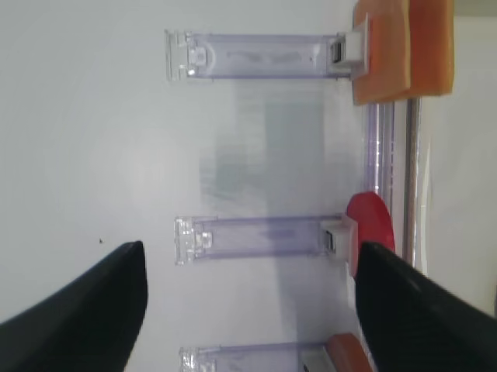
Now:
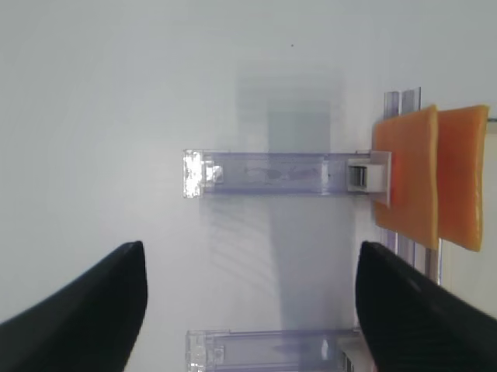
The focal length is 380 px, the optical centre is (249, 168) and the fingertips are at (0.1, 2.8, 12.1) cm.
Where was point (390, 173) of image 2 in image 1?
[367, 40]
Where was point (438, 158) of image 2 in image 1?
[410, 9]
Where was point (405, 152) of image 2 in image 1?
[381, 15]
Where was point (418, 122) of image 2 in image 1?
out of view
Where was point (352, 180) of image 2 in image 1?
[332, 59]
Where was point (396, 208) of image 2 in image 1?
[374, 74]
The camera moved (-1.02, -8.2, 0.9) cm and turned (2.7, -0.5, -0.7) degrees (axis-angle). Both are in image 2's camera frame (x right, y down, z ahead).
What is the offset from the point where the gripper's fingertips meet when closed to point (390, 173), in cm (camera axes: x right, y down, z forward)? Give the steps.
Match in image 1: (367, 40)
Lens distortion: small
Corrected for the turn = (367, 40) rotated by (-2.7, 0.5, 0.7) degrees = (370, 61)
Shift in y = 61 - 173 = -112 px
Pixels from centre = 61 - 168 = -107 px
Depth = (focal length · move down - pixels from centre · move ahead) / shift = (380 · (-8.2) - (-107) · 0.9) / (-112) = (-3116 - (-96.3)) / (-112) = -3019.7 / (-112) = 27.0 cm
Right of the camera = (x - centre x) · depth / focal length = (390 - 249) · 27.0 / 380 = 10.0 cm
Down from the camera = (y - centre y) · depth / focal length = (173 - 168) · 27.0 / 380 = 0.4 cm
From the fingertips = (right, down, depth) - fingertips = (10.0, 0.4, 27.0) - (0.1, 2.8, 12.1) = (9.9, -2.4, 14.9) cm
Would closing now pinch that exact spot? no
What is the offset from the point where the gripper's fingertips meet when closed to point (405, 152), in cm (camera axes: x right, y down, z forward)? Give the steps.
Match in image 1: (381, 15)
Lens distortion: small
Corrected for the turn = (381, 15) rotated by (-2.7, 0.5, 0.7) degrees = (384, 37)
Shift in y = 37 - 152 = -115 px
Pixels from centre = 37 - 168 = -131 px
Depth = (focal length · move down - pixels from centre · move ahead) / shift = (380 · (-8.2) - (-131) · 0.9) / (-115) = (-3116 - (-117.9)) / (-115) = -2998.1 / (-115) = 26.1 cm
Right of the camera = (x - centre x) · depth / focal length = (405 - 249) · 26.1 / 380 = 10.7 cm
Down from the camera = (y - centre y) · depth / focal length = (152 - 168) · 26.1 / 380 = -1.1 cm
From the fingertips = (right, down, depth) - fingertips = (10.7, -1.1, 26.1) - (0.1, 2.8, 12.1) = (10.6, -3.9, 14.0) cm
Would closing now pinch that exact spot? no
